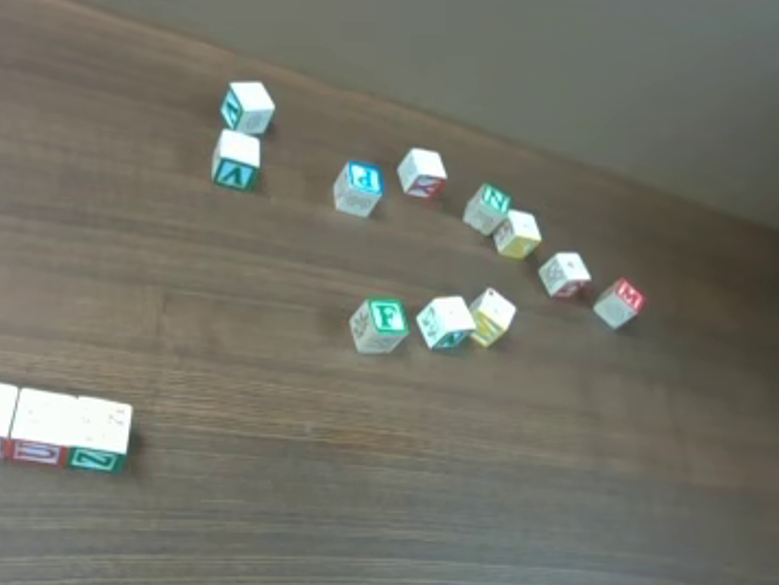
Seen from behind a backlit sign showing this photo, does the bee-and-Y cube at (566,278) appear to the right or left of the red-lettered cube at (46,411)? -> Left.
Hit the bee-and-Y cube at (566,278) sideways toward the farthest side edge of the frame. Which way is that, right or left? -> Left.
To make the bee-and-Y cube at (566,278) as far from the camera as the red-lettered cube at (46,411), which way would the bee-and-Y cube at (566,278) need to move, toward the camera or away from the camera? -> Toward the camera.
